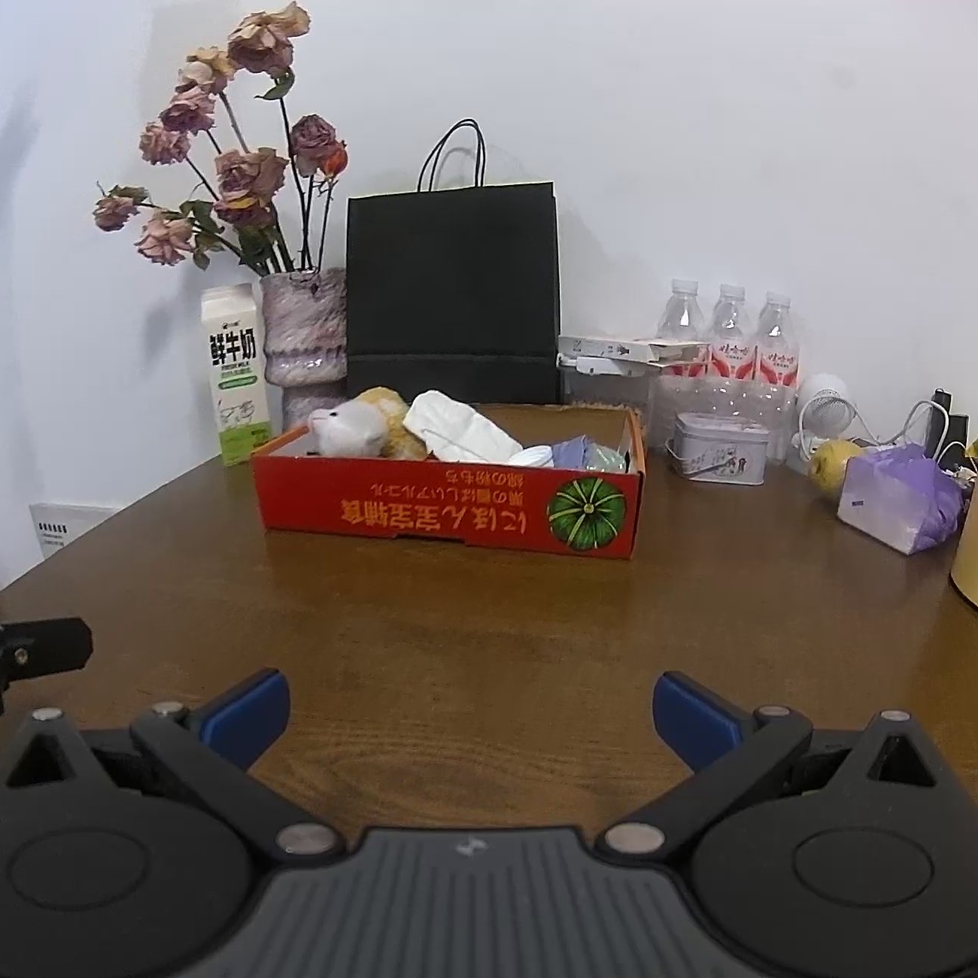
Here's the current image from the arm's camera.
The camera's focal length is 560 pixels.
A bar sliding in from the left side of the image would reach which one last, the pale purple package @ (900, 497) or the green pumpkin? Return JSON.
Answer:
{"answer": "the pale purple package"}
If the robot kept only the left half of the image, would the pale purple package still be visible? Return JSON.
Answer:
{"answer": "no"}
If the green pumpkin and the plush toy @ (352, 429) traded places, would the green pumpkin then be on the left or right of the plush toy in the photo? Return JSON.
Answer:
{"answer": "left"}
